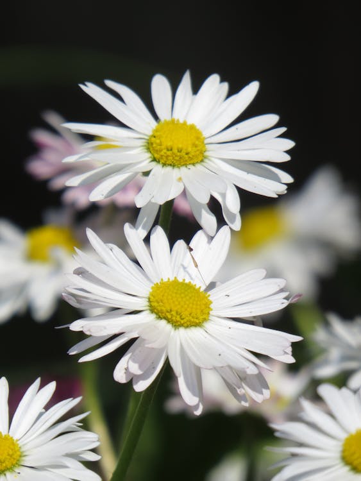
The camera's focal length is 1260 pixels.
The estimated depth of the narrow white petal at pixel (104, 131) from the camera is 15 centimeters.
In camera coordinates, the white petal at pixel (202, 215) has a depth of 14 centimeters.
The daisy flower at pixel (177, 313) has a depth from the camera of 13 centimeters.
